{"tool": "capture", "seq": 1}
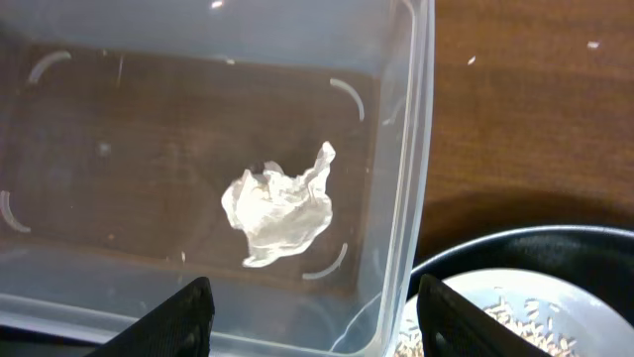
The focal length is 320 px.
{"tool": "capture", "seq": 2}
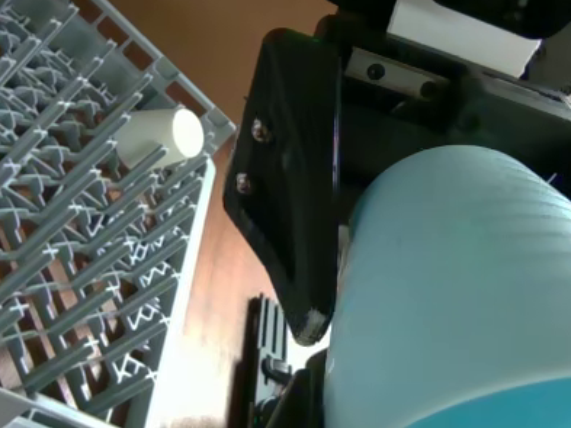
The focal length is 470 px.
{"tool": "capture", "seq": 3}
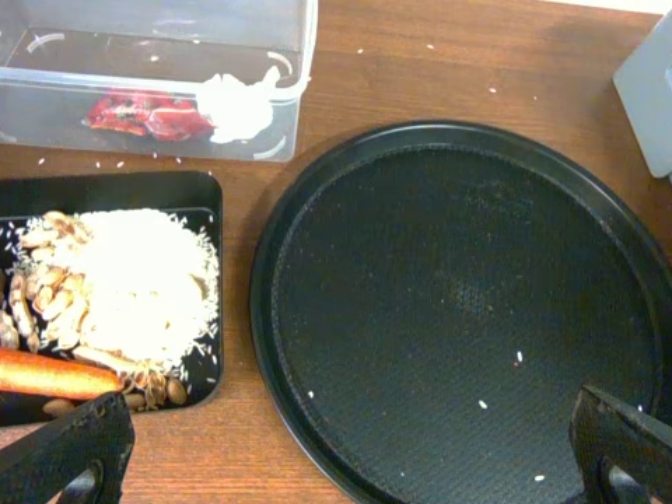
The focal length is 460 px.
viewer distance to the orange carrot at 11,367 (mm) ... 307
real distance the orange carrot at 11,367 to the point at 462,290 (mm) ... 333
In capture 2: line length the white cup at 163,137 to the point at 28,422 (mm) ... 333
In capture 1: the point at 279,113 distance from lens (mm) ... 246
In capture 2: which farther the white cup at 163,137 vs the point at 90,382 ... white cup at 163,137
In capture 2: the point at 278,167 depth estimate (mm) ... 143
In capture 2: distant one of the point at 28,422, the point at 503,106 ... point at 28,422
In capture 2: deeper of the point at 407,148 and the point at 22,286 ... point at 22,286
